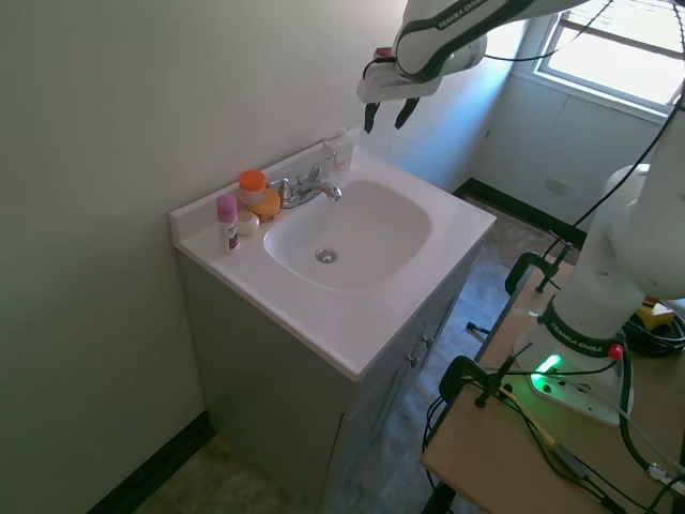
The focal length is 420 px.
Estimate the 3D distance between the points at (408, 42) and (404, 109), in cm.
28.9
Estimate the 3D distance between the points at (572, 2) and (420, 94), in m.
0.390
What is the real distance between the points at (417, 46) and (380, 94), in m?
0.204
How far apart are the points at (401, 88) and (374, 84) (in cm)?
7.9
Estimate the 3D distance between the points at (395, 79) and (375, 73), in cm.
5.9
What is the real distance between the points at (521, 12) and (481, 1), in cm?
5.9
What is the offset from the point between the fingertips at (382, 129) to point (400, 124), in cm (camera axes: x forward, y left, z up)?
0.1, -4.4, 1.1
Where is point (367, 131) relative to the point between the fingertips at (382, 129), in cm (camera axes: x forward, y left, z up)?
-3.0, 3.8, -1.4
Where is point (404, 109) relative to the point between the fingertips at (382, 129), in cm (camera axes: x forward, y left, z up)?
-2.7, -4.7, 3.7
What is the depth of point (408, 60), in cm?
70.9
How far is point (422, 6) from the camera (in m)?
0.746
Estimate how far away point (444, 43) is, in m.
0.663
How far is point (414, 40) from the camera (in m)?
0.689
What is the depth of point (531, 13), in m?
0.592
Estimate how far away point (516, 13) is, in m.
0.586
